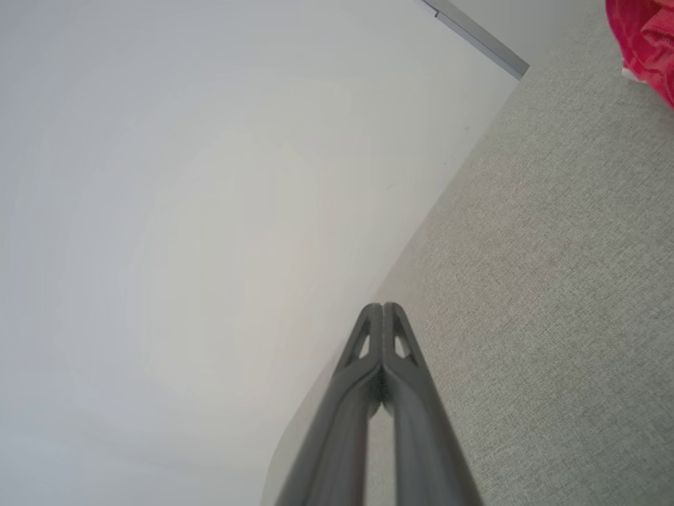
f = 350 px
Point column 103, row 415 is further than point column 516, row 165 by how much?
=> 61.7 centimeters
Point column 519, row 289 is further than point column 586, row 417 by how much?
=> 6.5 centimeters
Point column 187, row 198 is further than point column 463, row 243 by how much?
=> 35.7 centimeters
Camera-to-point column 24, row 65 range?
=> 54.6 centimeters
Please give distance of point column 187, row 198 from point column 586, row 417.
=> 65.4 centimeters
